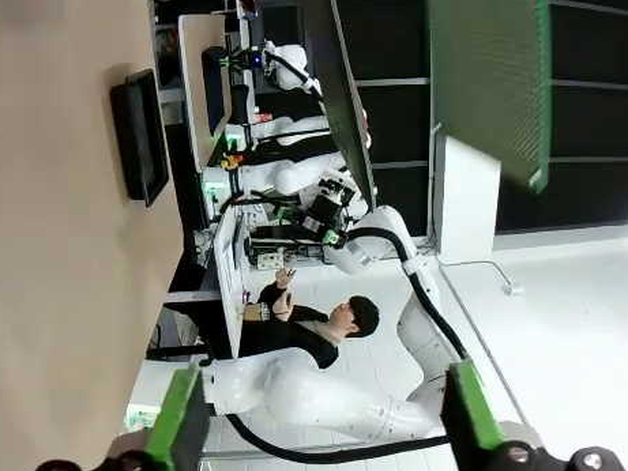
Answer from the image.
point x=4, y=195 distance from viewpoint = 36 centimetres
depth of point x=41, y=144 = 42 centimetres
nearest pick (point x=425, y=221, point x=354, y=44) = point x=354, y=44
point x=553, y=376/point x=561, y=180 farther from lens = point x=561, y=180
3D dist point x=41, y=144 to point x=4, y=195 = 9 centimetres
